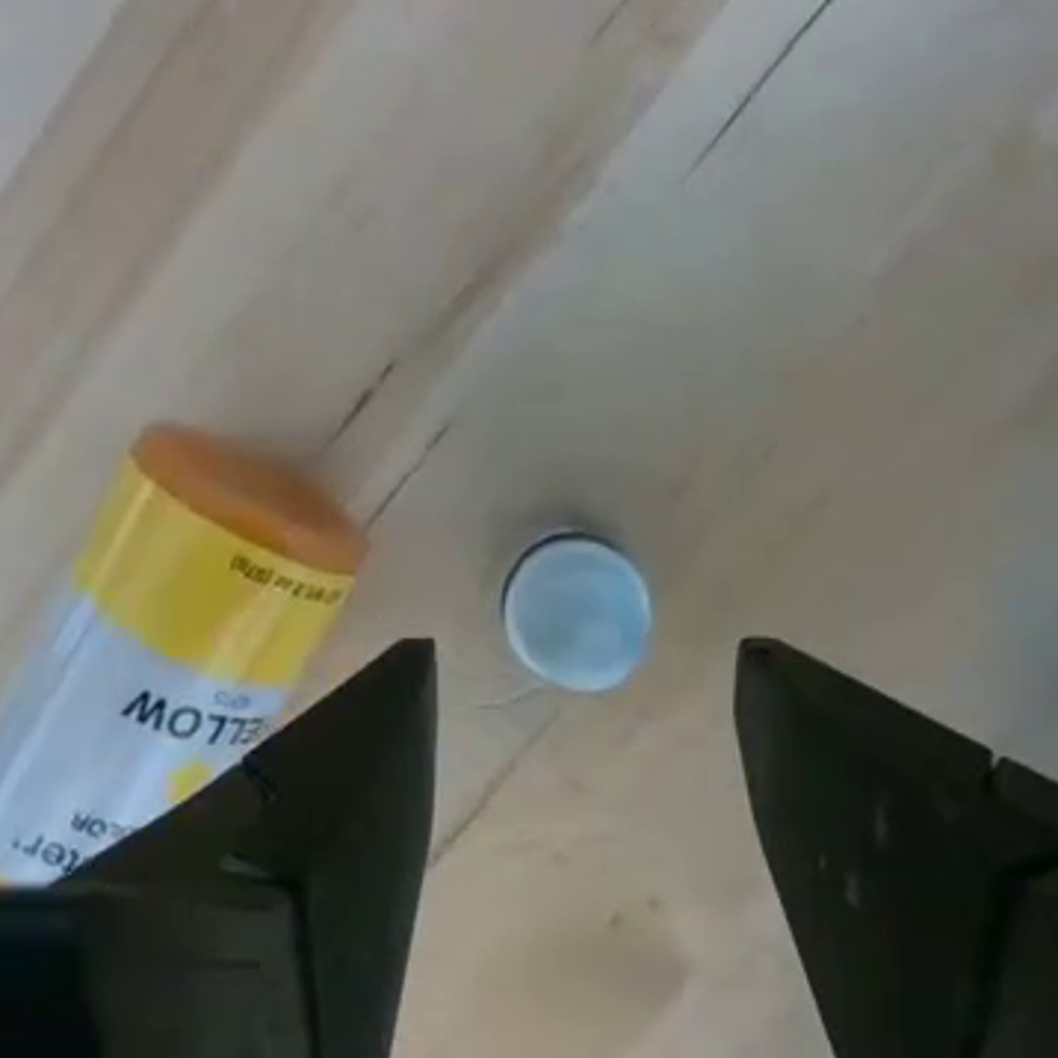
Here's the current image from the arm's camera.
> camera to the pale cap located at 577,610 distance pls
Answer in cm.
12.9 centimeters
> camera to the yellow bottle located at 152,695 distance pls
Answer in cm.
11.7 centimeters
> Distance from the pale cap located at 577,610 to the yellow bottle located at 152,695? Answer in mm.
55 millimeters
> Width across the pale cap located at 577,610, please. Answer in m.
0.020 meters
